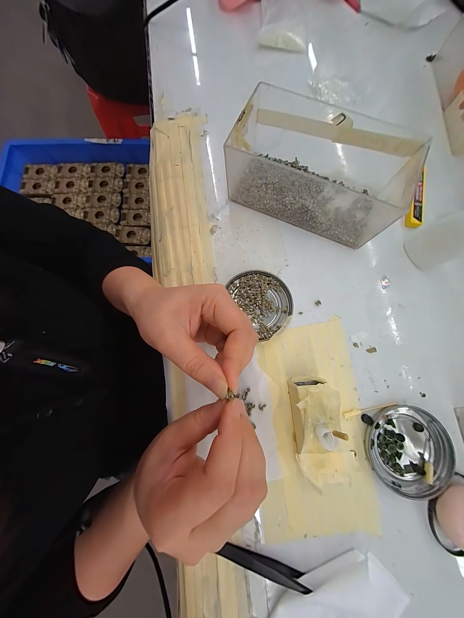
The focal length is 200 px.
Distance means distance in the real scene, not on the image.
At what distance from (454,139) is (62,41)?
0.955 metres

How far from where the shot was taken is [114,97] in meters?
0.657

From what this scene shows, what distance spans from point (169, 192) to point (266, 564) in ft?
1.315

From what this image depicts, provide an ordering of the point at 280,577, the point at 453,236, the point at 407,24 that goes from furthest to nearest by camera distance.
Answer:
1. the point at 407,24
2. the point at 453,236
3. the point at 280,577

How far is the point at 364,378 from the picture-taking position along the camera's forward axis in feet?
0.697

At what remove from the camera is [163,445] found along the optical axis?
0.145m

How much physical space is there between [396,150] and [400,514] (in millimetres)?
362

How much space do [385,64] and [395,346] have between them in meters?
0.418

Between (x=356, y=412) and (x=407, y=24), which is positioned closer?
(x=356, y=412)

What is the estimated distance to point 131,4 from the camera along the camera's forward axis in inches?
18.92

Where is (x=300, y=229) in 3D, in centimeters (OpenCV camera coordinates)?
(8.5, -9.9, 24.8)

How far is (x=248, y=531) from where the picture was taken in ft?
0.611

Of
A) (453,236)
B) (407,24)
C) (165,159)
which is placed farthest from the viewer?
(407,24)

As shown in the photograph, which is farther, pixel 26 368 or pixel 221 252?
pixel 221 252

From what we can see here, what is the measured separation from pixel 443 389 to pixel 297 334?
16.0 centimetres

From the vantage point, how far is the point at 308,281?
0.236 metres

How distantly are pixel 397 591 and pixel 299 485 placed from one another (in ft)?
0.356

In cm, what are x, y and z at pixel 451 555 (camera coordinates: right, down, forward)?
(20.1, 22.6, 18.2)

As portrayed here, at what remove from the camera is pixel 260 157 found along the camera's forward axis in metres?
0.258

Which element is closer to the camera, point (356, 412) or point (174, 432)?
point (174, 432)

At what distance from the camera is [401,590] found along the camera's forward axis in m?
0.172

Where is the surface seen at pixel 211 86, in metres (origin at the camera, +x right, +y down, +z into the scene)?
(-0.039, -0.427, 0.381)

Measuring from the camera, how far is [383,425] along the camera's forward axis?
0.203m
